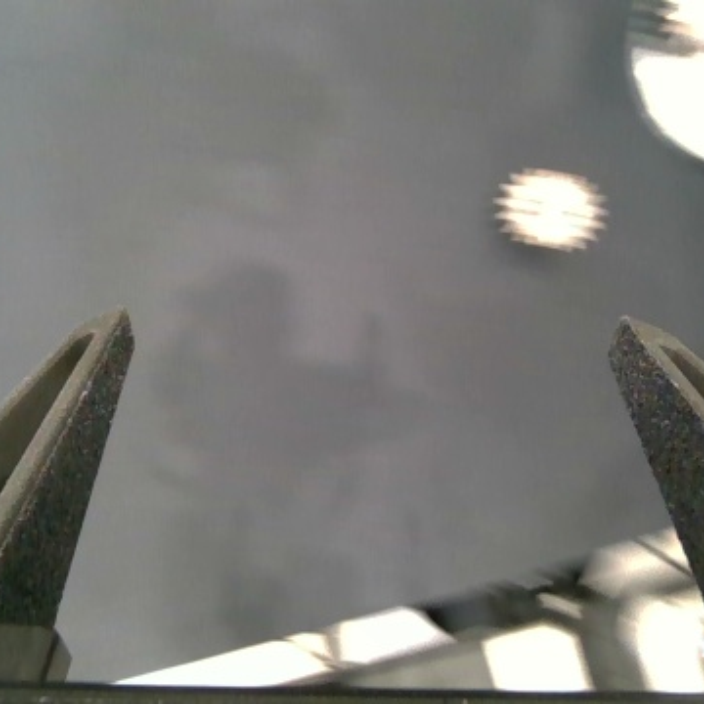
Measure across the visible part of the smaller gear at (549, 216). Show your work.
Real span ≈ 4.2 cm
Endpoints: (544, 247), (557, 172)
Apparent span = √((557 - 544)² + (247 - 172)²) = 76 px
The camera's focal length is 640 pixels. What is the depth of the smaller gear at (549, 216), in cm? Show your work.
Depth = focal length · real span / apparent span = 640 · 4.2 / 76 = 35.4 cm
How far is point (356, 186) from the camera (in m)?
0.367
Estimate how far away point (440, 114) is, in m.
0.366
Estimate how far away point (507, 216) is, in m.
0.376
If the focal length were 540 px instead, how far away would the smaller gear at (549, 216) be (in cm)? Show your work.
Depth = focal length · real span / apparent span = 540 · 4.2 / 76 = 29.8 cm
